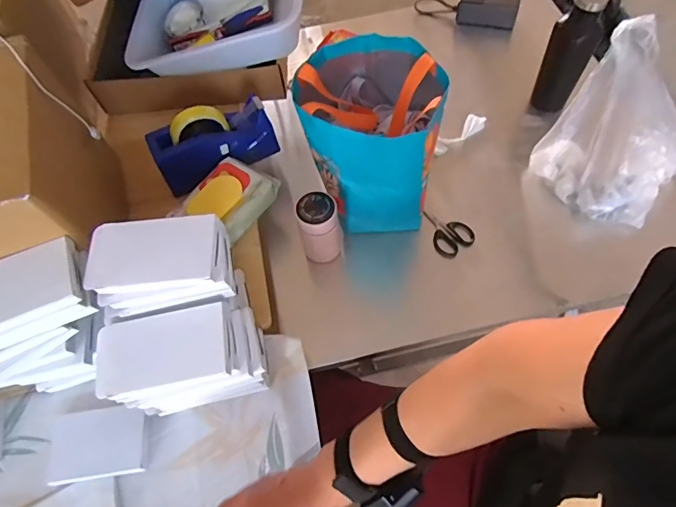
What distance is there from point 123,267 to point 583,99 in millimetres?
736

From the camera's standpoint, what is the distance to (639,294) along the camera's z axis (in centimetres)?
26.2

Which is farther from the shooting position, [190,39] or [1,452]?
[190,39]

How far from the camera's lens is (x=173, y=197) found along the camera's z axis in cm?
79.9

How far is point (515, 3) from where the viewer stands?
1.011 m

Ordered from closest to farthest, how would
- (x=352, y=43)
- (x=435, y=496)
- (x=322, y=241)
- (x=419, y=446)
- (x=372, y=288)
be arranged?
(x=419, y=446) → (x=435, y=496) → (x=352, y=43) → (x=322, y=241) → (x=372, y=288)

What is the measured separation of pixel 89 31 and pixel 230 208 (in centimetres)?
49.9

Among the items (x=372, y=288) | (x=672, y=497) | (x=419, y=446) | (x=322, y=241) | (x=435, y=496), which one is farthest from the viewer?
(x=372, y=288)

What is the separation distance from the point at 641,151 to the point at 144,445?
0.825 metres

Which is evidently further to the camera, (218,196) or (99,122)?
(99,122)

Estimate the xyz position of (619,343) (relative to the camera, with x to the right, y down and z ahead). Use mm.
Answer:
(161, 52, 261)

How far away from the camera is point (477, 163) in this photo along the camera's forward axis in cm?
86.3

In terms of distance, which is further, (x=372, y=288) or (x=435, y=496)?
(x=372, y=288)

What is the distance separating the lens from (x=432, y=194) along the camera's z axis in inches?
32.35

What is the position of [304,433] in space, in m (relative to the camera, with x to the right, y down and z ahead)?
(-0.045, 0.244, 0.616)

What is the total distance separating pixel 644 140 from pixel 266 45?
0.622 m

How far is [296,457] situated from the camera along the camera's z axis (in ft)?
1.959

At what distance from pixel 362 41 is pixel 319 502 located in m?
0.609

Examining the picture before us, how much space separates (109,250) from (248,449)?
31.3 centimetres

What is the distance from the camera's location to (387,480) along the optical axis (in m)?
0.435

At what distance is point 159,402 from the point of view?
550 mm

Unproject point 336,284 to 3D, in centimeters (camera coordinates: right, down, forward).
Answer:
(-0.2, 5.9, 86.9)

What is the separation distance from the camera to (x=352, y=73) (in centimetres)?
74.5
